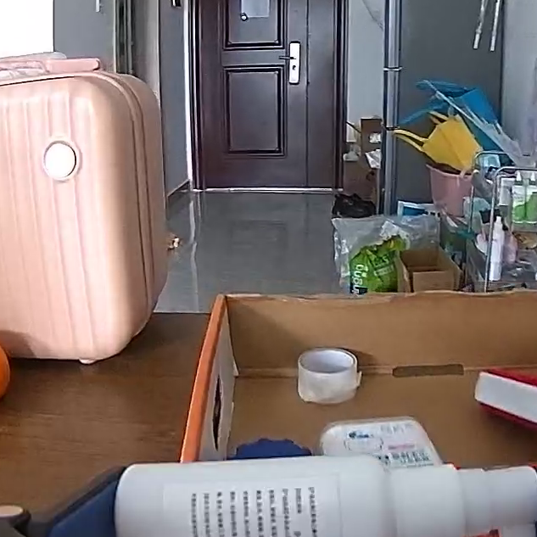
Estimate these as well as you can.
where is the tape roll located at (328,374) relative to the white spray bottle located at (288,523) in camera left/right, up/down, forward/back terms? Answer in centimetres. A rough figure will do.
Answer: right: 0 centimetres, up: 0 centimetres, forward: 33 centimetres
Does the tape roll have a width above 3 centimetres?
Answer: yes
